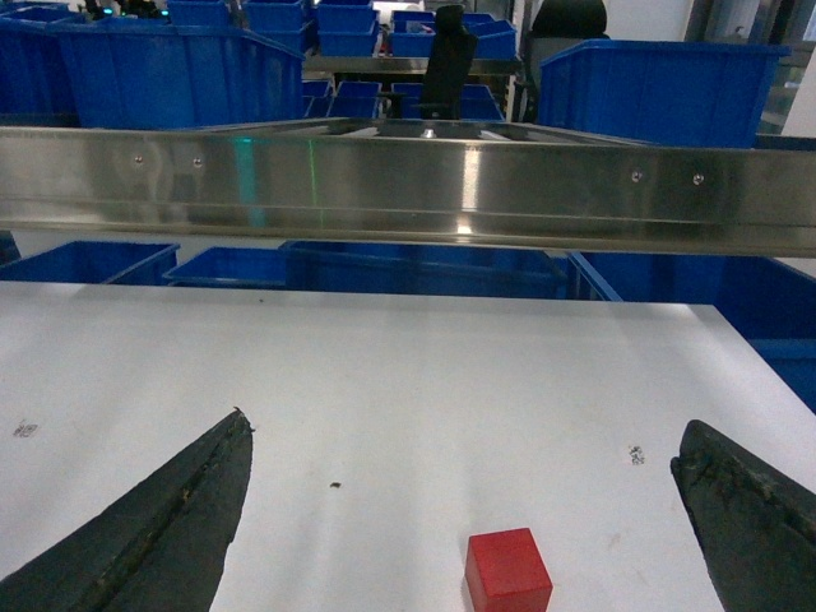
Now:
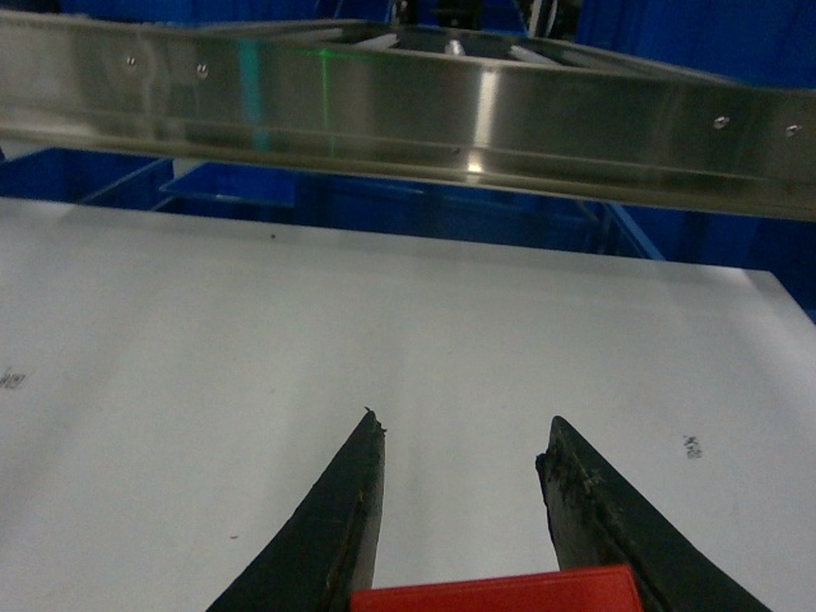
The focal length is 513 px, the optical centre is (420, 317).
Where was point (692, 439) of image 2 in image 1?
[637, 448]
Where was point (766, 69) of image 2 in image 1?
[701, 135]
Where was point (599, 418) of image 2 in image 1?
[552, 435]
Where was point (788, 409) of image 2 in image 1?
[726, 419]
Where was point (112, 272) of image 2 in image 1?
[117, 337]
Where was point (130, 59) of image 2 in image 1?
[138, 157]
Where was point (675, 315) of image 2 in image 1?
[624, 346]
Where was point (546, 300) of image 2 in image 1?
[506, 339]
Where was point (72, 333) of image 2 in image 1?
[80, 389]
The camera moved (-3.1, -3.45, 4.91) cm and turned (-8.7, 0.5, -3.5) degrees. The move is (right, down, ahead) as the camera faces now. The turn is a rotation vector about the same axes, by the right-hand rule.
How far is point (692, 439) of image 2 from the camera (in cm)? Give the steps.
Same point in image 1: (637, 448)
Lens distortion: small
Corrected for the turn = (637, 448) rotated by (8.7, -0.5, 3.5) degrees = (620, 380)
Shift in x = 620 - 692 = -72 px
Pixels from centre = 620 - 420 = 200 px
Depth = (focal length * move right - pixels from centre * move ahead) / shift = (513 * (-3.1) - 200 * 4.91) / (-72) = (-1590.3 - 982) / (-72) = -2572.3 / (-72) = 35.7 cm
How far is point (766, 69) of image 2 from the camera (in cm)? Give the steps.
Same point in image 1: (701, 135)
Lens distortion: small
Corrected for the turn = (701, 135) rotated by (8.7, -0.5, 3.5) degrees = (727, 62)
Shift in x = 727 - 766 = -39 px
Pixels from centre = 727 - 420 = 307 px
Depth = (focal length * move right - pixels from centre * move ahead) / shift = (513 * (-3.1) - 307 * 4.91) / (-39) = (-1590.3 - 1507.37) / (-39) = -3097.67 / (-39) = 79.4 cm
